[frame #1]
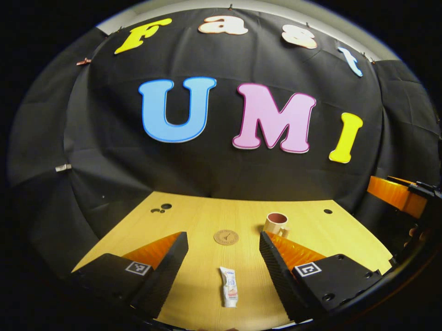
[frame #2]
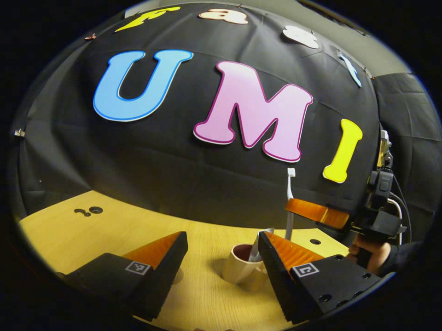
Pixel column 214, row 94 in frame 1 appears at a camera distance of 53.8 cm.
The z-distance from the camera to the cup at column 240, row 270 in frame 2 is 20.9 cm.
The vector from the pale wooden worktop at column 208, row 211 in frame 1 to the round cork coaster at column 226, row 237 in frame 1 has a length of 18.2 cm.
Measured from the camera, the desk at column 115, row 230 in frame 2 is 29.7 cm away.
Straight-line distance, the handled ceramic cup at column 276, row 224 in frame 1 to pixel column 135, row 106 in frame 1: 78.8 cm.
